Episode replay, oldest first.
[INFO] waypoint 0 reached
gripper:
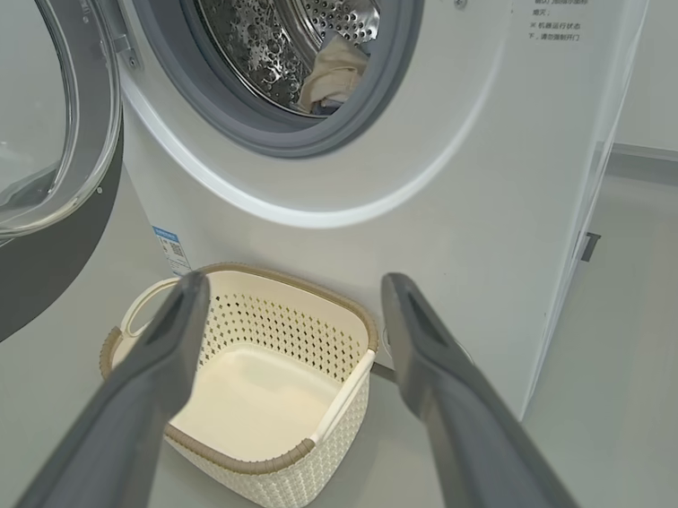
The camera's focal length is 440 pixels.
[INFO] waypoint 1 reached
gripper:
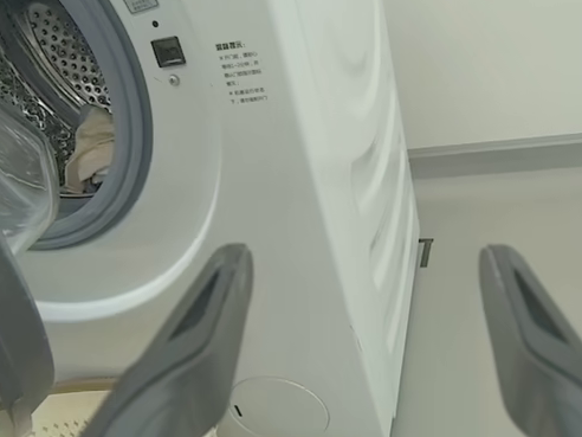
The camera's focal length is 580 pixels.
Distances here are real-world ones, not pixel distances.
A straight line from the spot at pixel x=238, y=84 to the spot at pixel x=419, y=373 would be 46.1 centimeters long.
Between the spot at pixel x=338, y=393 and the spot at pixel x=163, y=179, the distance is 26.7 centimeters.
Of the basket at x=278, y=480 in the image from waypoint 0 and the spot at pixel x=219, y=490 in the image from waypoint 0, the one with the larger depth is the spot at pixel x=219, y=490 in the image from waypoint 0.
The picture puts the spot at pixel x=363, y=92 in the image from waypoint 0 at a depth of 39.9 centimeters.
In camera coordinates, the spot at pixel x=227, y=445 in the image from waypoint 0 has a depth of 50.9 centimeters.
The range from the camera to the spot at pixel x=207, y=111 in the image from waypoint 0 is 48.4 centimeters.
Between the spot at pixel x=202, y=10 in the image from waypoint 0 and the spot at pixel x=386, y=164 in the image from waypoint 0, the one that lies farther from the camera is the spot at pixel x=202, y=10 in the image from waypoint 0.
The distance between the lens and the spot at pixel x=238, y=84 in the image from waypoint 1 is 43.5 centimeters.
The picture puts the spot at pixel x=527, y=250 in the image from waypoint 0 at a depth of 39.1 centimeters.
